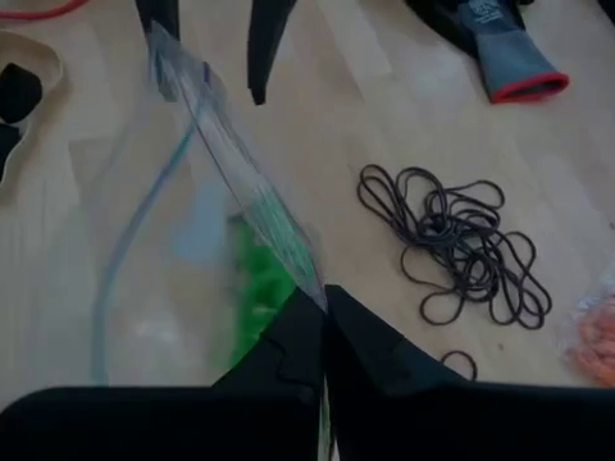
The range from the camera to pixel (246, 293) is 31 cm.
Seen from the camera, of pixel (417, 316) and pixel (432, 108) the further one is pixel (432, 108).
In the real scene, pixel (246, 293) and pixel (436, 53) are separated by 31 cm, point to point.
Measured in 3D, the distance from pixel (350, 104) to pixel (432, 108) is 8 cm.
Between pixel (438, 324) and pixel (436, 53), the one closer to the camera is pixel (438, 324).
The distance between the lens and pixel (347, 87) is 39 cm.
